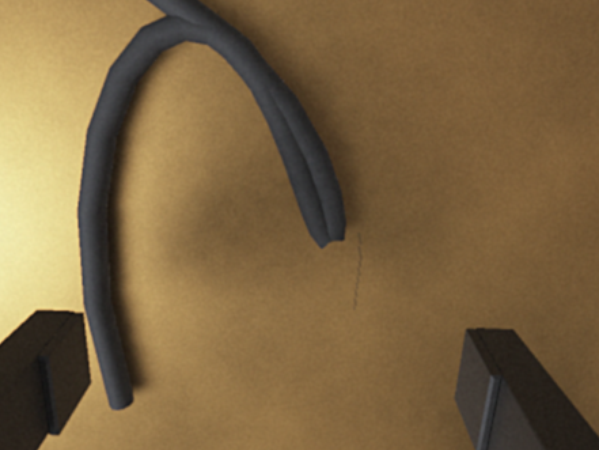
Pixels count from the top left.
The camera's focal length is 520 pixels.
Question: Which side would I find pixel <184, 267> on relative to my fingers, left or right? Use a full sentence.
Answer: Relative to the gripper, pixel <184, 267> is on the left.

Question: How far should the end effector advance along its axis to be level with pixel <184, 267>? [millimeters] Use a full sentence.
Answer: The fingertips would come level with pixel <184, 267> after a forward move of 29 mm.

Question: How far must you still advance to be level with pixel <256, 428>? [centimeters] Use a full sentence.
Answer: Measured along the approach axis, the fingertips are short of pixel <256, 428> by 3.1 cm.

